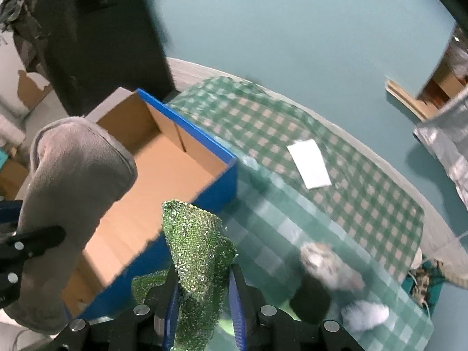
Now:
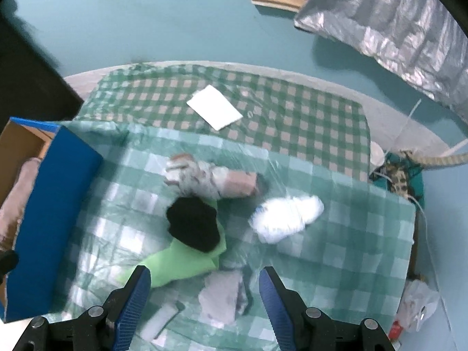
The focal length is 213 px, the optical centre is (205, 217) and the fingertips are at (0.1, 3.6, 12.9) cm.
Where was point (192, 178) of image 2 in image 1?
[328, 268]
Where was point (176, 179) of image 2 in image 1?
[316, 264]
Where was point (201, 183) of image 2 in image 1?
[332, 275]
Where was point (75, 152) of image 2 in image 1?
[228, 184]
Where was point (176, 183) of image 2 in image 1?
[314, 266]
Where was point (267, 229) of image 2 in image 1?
[356, 323]
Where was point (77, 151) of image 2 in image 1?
[229, 184]
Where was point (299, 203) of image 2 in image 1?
[377, 309]
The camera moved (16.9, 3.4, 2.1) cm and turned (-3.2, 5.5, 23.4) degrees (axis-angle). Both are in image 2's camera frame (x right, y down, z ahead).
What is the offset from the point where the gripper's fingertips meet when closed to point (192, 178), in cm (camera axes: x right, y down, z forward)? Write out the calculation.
Match in image 1: (328, 268)
Lens distortion: too large to triangulate
Depth: about 24.5 cm
Right of the camera = (x - centre x) * depth / focal length = (192 - 205) * 24.5 / 213 = -1.5 cm
Down from the camera = (y - centre y) * depth / focal length = (178 - 217) * 24.5 / 213 = -4.5 cm
Offset = (right, down, depth) - fingertips = (-1.5, -4.5, 24.5) - (0.1, 3.6, 12.9) = (-1.6, -8.1, 11.6) cm
If I closed now, would that point be between the fingertips? no
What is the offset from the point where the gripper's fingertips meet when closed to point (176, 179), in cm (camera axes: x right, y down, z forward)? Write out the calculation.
Match in image 1: (316, 264)
Lens distortion: too large to triangulate
Depth: about 24.9 cm
Right of the camera = (x - centre x) * depth / focal length = (176 - 205) * 24.9 / 213 = -3.4 cm
Down from the camera = (y - centre y) * depth / focal length = (179 - 217) * 24.9 / 213 = -4.4 cm
Offset = (right, down, depth) - fingertips = (-3.4, -4.4, 24.9) - (0.1, 3.6, 12.9) = (-3.5, -8.0, 12.0) cm
If I closed now, would that point be between the fingertips? no
